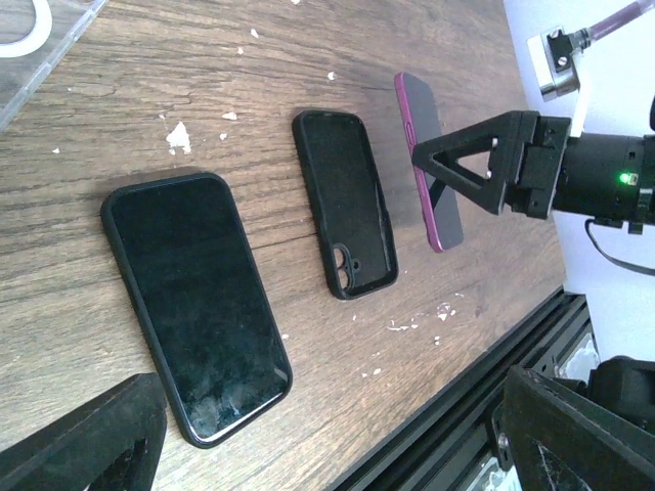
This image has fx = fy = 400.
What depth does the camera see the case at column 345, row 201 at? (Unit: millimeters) ~328 millimeters
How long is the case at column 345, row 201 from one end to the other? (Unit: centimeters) ~15.2 centimeters
